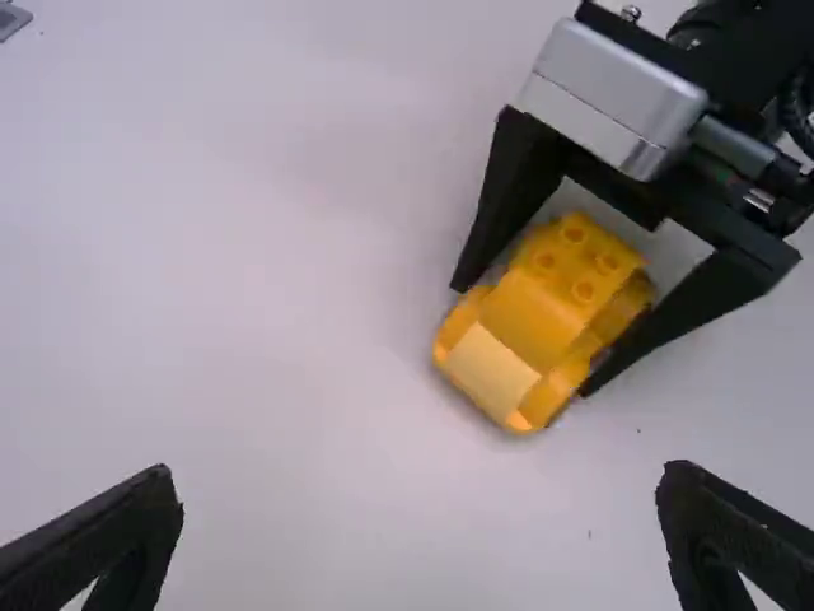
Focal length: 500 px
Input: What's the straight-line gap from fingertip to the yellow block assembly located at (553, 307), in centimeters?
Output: 10.9 cm.
